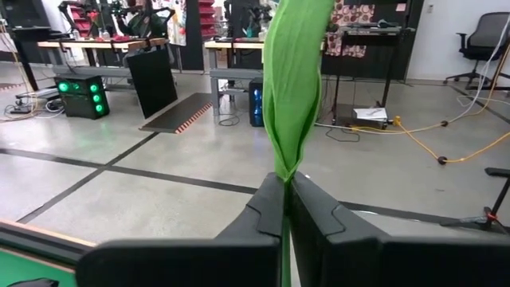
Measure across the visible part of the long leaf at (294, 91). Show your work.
True size: about 2.0 cm
Endpoints: (264, 87), (320, 95)
Size in the image = sqrt((320 - 264)^2 + (95 - 87)^2) = 57 px
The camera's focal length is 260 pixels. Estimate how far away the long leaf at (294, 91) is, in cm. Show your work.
Depth = focal length * true size / size in the image = 260 * 2.0 / 57 = 9.1 cm
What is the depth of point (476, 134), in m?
2.55
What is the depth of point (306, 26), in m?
0.09
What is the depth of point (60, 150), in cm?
234.2
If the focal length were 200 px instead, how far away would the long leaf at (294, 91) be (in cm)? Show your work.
Depth = focal length * true size / size in the image = 200 * 2.0 / 57 = 7.0 cm
